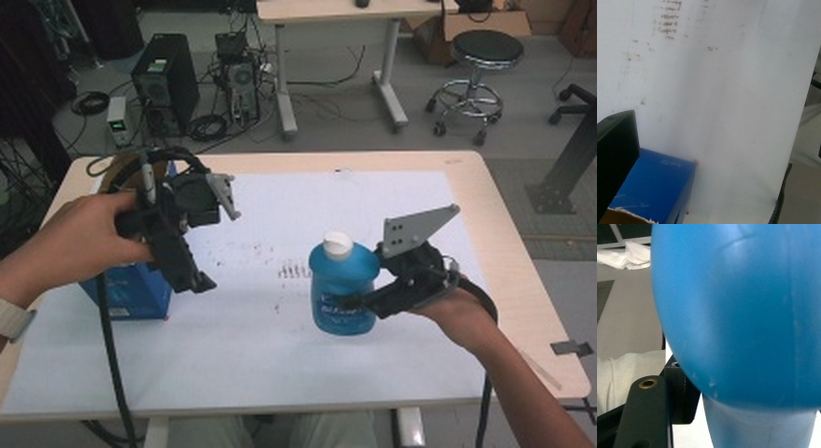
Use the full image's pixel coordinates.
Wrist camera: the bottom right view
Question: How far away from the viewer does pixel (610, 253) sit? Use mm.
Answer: ~1693 mm.

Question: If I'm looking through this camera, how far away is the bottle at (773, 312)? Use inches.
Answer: ~1.7 in.

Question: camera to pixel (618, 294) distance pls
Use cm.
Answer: ~151.9 cm.

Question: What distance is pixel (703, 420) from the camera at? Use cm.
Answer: ~25.6 cm.

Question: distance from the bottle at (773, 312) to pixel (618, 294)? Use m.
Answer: ~1.635 m.

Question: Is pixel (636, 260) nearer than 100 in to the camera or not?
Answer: Yes.

